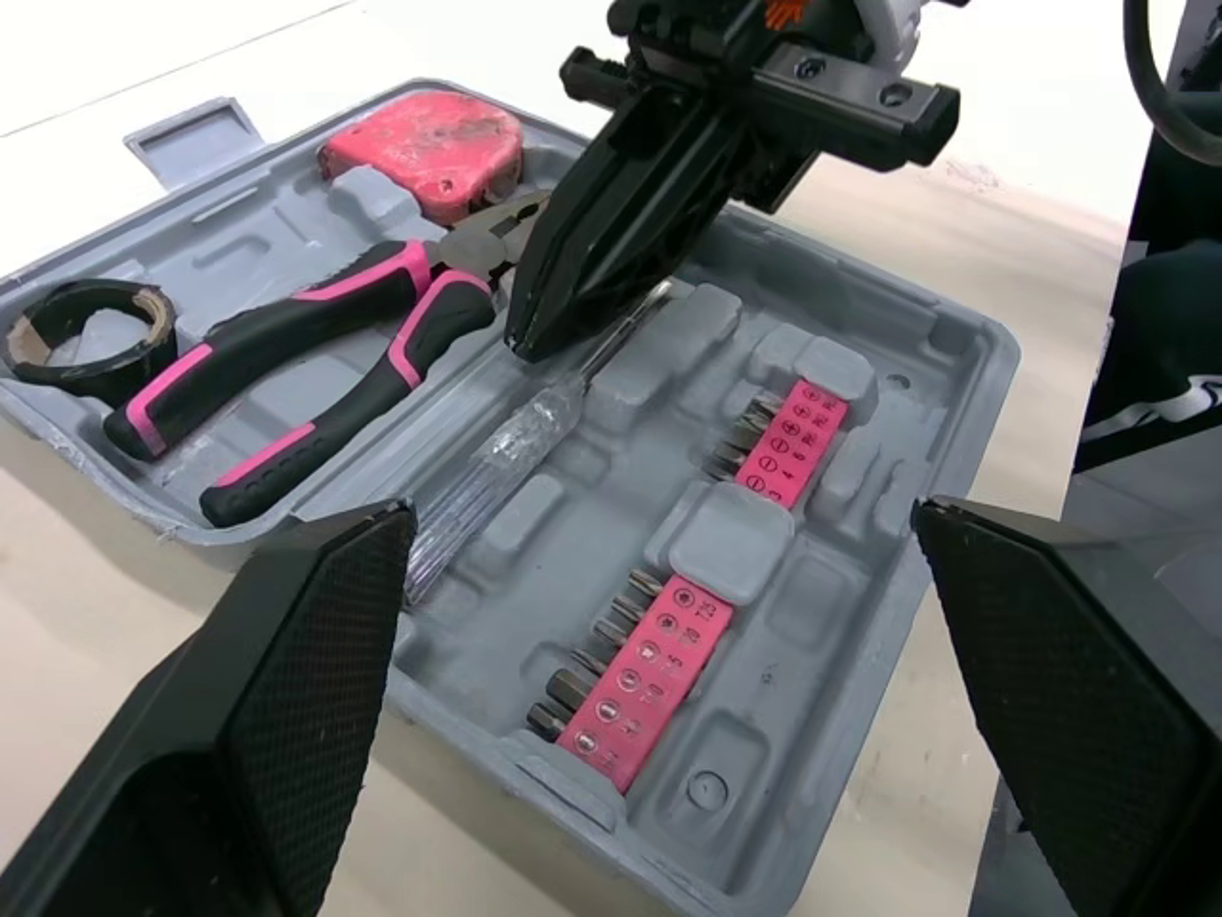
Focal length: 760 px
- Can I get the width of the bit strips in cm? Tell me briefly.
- Around 2.3 cm across.
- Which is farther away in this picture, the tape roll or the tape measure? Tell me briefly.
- The tape measure, I'd say.
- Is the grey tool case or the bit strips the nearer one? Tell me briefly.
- The bit strips is closer to the camera.
